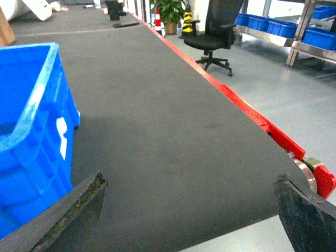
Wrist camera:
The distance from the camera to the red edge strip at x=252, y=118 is 52 centimetres.
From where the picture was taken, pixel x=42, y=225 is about 7 centimetres away.
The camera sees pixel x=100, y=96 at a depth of 62 centimetres.
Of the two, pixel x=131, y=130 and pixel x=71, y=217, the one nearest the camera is pixel x=71, y=217.
